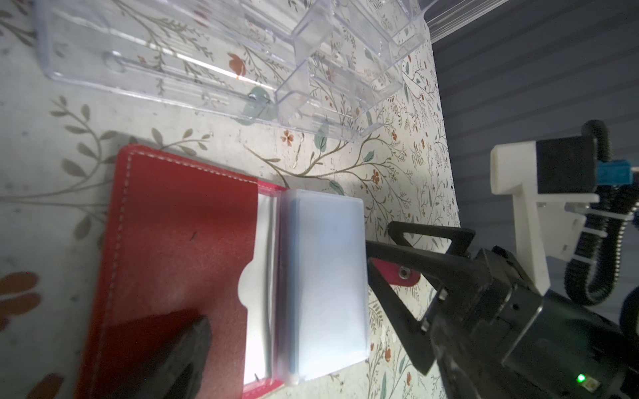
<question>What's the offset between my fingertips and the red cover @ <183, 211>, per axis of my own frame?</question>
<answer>2in left / 2in up / 1in forward.</answer>
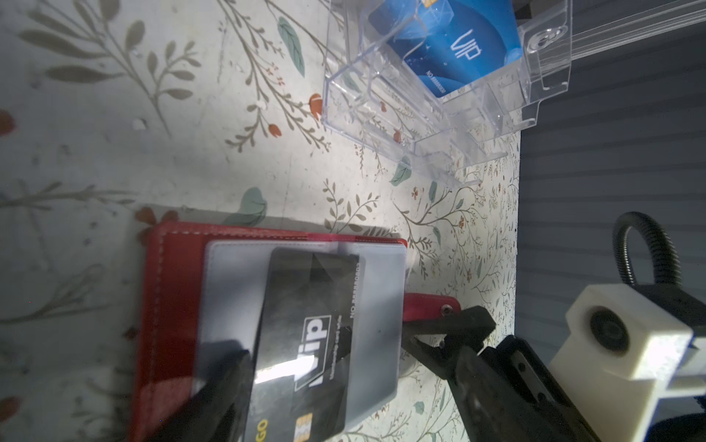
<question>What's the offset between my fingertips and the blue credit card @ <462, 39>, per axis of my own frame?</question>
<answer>2in right / 4in up / 4in forward.</answer>
